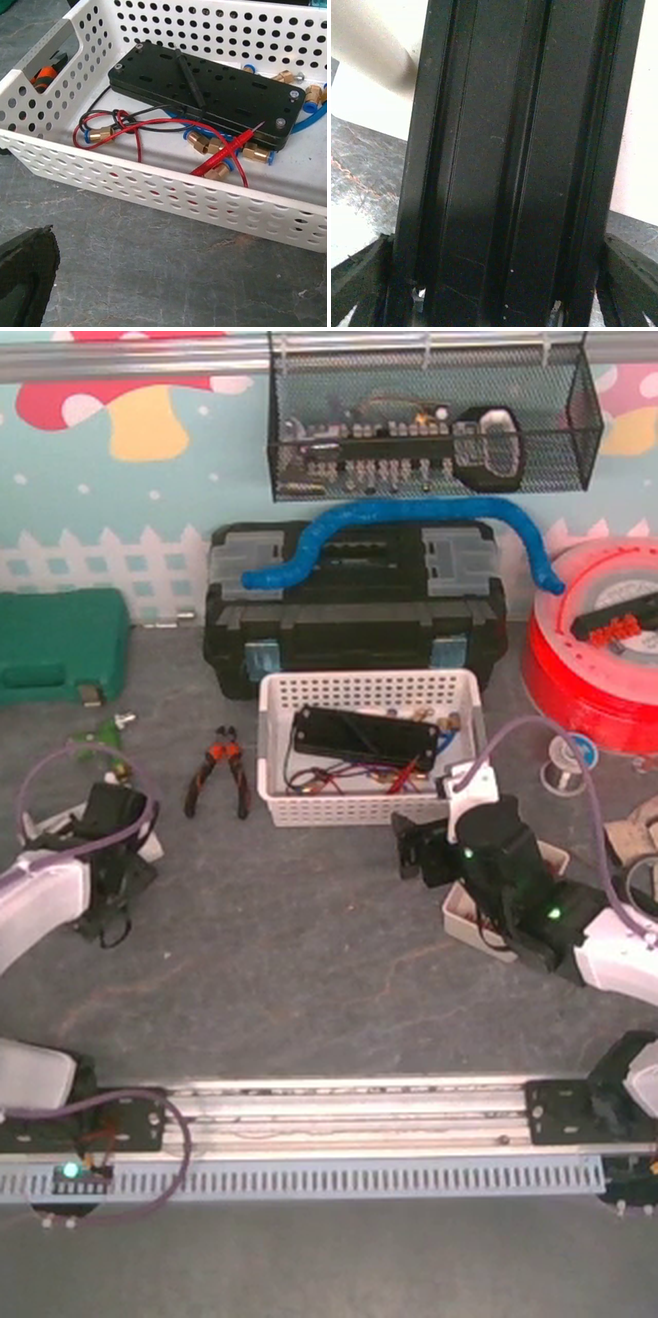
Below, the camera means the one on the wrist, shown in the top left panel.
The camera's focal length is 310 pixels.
Prompt: Compute the depth of the basket at [177, 175] in camera coordinates.
(A) 43 mm
(B) 91 mm
(C) 192 mm
Response: C

Prompt: Horizontally speaking, is the basket at [177, 175] right of the tool tip?
(A) No
(B) Yes
Response: A

Prompt: Does the hand's line of travel pass the black plate at [206, 91] at a distance of 13 mm or less?
(A) No
(B) Yes
Response: A

